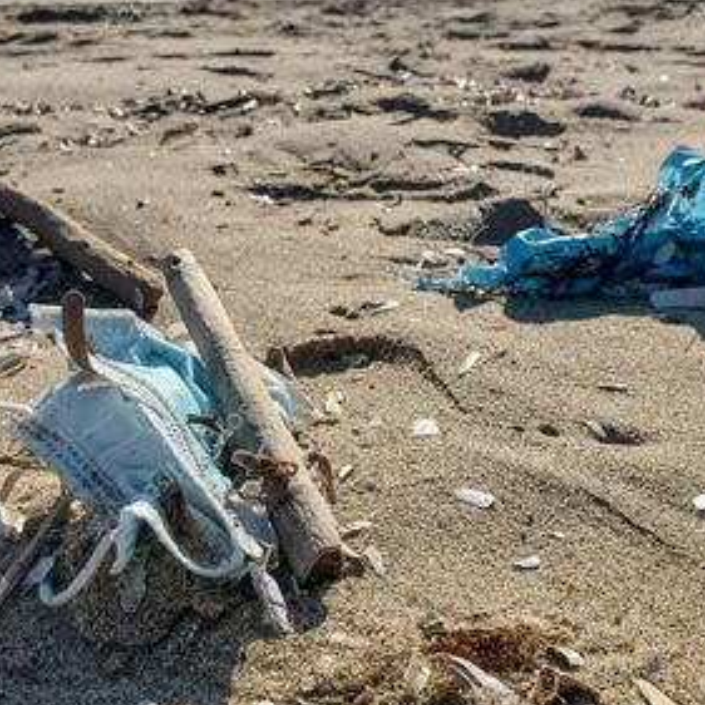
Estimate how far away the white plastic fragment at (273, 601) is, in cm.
48.9
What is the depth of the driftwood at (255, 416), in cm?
57.9
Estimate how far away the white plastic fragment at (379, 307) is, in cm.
87.7
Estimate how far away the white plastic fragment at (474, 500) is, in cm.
59.3
